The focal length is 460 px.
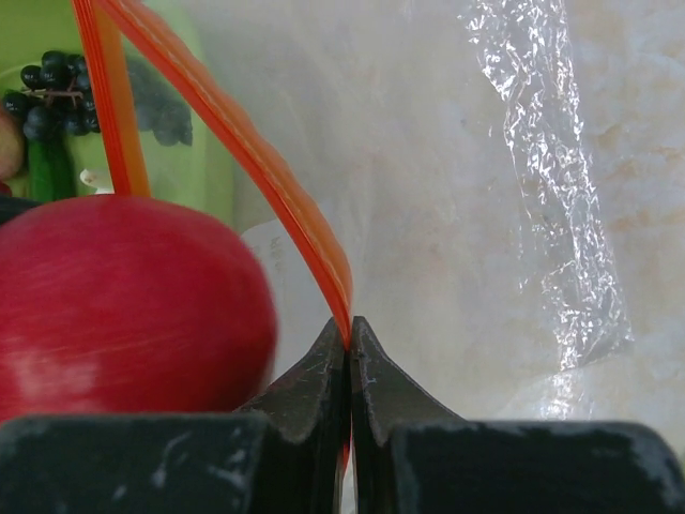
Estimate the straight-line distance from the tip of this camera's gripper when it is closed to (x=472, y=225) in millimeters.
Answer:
184

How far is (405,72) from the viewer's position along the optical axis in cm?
31.9

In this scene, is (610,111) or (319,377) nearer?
(319,377)

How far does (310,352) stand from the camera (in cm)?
11.0

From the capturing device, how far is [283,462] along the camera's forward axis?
0.043m

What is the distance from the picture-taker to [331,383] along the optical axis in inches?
3.60

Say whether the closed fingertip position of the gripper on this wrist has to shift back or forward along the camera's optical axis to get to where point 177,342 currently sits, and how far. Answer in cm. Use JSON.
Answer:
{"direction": "back", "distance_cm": 4.5}

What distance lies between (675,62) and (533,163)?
0.102 metres

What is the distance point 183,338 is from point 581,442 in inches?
3.54

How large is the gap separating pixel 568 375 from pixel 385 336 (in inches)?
4.78

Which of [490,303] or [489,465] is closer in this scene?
[489,465]

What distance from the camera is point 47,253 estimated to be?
0.106 m

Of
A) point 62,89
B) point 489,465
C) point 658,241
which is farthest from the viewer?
point 62,89

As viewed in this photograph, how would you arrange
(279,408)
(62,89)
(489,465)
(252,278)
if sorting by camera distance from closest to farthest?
1. (489,465)
2. (279,408)
3. (252,278)
4. (62,89)

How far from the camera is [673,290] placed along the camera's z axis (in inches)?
10.79

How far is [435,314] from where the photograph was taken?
31.3 centimetres

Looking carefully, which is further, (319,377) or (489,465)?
(319,377)

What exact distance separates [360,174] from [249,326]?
22.5 centimetres

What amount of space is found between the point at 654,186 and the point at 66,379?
0.316 metres

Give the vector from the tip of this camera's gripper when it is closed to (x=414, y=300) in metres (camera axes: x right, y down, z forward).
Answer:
(0.048, 0.008, 0.168)

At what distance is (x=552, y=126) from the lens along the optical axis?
293mm

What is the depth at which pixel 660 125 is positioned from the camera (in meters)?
0.276

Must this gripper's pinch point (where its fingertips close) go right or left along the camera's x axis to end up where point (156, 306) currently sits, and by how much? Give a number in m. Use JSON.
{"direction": "left", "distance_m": 0.043}

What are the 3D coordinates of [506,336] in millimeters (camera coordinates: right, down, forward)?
(109, 53, 300)

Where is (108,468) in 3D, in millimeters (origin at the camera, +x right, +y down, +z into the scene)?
(-16, 14, 31)

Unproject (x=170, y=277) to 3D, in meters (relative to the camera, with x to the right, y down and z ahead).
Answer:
(-0.039, 0.005, 0.108)

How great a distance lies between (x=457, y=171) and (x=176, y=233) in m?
0.232
